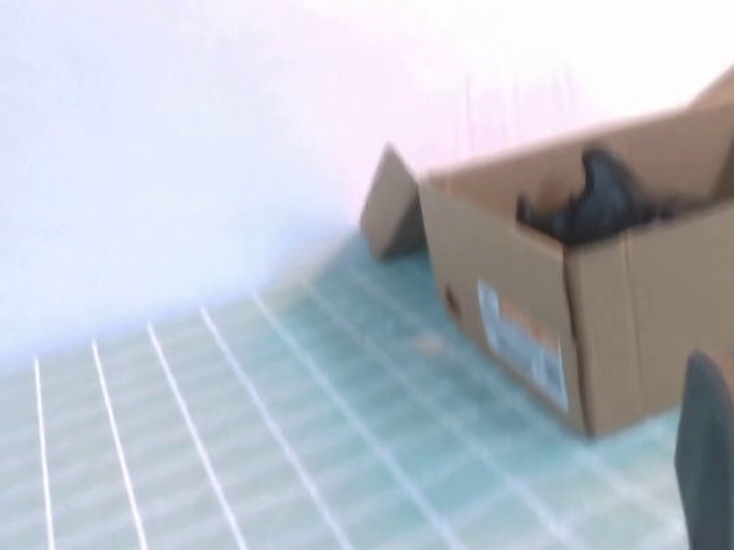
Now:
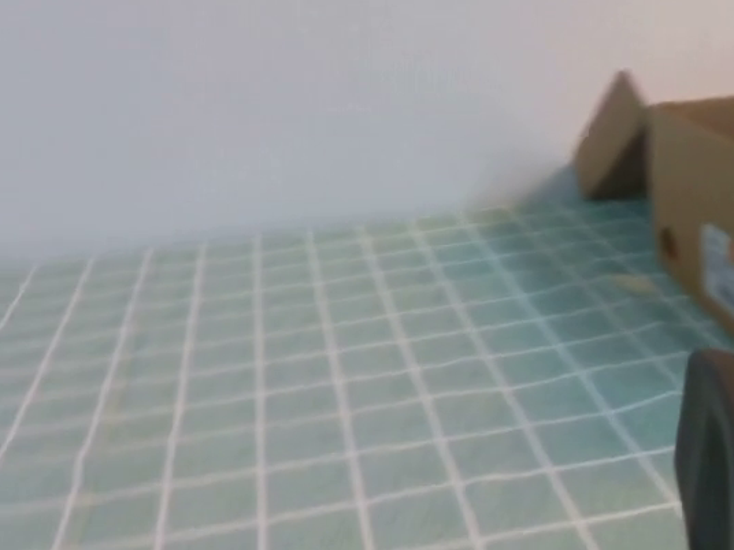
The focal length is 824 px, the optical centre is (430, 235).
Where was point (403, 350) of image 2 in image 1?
[206, 465]
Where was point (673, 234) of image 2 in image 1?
[453, 292]
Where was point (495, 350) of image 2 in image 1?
[299, 446]
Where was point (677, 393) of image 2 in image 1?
[475, 456]
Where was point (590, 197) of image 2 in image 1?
[381, 258]
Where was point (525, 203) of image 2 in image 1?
[319, 274]
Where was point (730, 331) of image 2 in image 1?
[516, 381]
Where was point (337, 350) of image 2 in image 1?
[134, 481]
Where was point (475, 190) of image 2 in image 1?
[268, 270]
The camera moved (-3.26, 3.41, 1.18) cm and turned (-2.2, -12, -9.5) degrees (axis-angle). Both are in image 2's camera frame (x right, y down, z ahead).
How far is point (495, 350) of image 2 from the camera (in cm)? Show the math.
Same point in image 1: (299, 446)
Lens distortion: small
With the camera's turn undone = (299, 446) rotated by (2.2, 12, 9.5) degrees = (443, 400)
Shift in x = 443 - 495 = -52 px
Pixels from centre = 443 - 430 = 13 px
Depth = (focal length × move right - pixels from centre × move ahead) / shift = (824 × (-3.26) - 13 × 1.18) / (-52) = (-2686.24 - 15.34) / (-52) = -2701.58 / (-52) = 52.0 cm
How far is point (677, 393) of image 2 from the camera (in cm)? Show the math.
Same point in image 1: (475, 456)
Lens distortion: small
With the camera's turn undone = (475, 456) rotated by (2.2, 12, 9.5) degrees = (615, 447)
Shift in x = 615 - 677 = -62 px
Pixels from centre = 615 - 430 = 185 px
Depth = (focal length × move right - pixels from centre × move ahead) / shift = (824 × (-3.26) - 185 × 1.18) / (-62) = (-2686.24 - 218.3) / (-62) = -2904.54 / (-62) = 46.8 cm
